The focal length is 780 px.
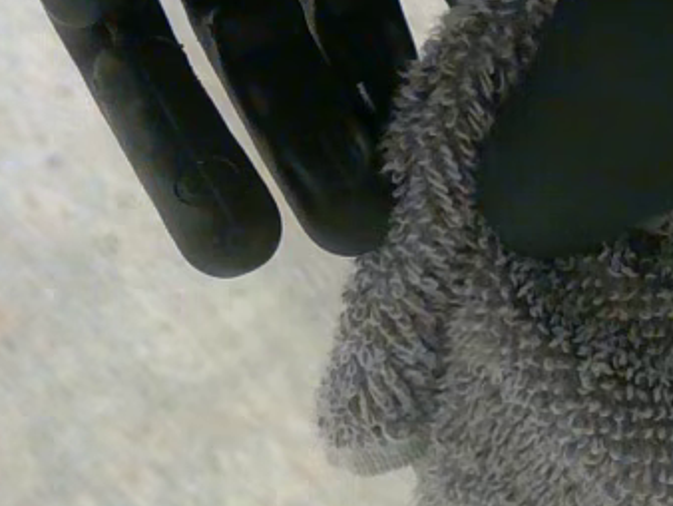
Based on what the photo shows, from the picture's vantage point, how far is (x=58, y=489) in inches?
26.47

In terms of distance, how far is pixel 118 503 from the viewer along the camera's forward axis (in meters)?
0.68

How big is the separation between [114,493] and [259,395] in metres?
0.14

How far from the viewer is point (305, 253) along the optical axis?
0.74 meters

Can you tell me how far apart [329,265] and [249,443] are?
17.5 centimetres

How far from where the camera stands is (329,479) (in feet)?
2.34

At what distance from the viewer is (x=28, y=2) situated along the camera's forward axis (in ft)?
2.36

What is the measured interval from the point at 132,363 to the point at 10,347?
0.10 meters

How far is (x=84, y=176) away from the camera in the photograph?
2.322ft

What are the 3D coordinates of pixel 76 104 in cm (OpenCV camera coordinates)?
(-22.3, -12.9, 71.5)

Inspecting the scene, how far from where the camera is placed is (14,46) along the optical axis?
27.96 inches

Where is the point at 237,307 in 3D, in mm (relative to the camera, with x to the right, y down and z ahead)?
(-86, 49, 718)

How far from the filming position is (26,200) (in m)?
0.70

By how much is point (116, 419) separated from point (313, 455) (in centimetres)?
17.2

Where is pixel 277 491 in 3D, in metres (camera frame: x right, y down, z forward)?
(-0.051, 0.212, 0.704)

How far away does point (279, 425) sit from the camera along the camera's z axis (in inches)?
28.03
